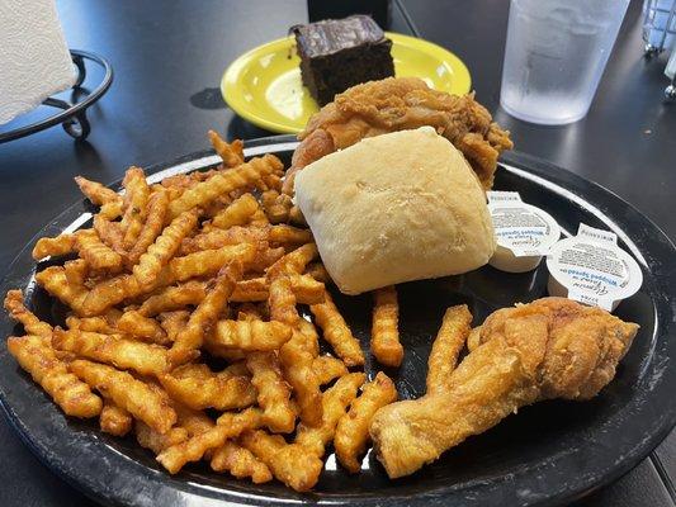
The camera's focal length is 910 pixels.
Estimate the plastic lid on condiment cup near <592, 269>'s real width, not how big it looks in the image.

~4.6cm.

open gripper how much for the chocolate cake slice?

~6.2cm.

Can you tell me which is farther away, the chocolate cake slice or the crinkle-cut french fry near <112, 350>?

The chocolate cake slice.

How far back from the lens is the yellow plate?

~63.7cm.

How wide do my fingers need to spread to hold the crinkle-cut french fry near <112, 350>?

~1.2cm.

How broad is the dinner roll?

~8.7cm.

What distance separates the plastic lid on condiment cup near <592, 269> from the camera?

~42.6cm.

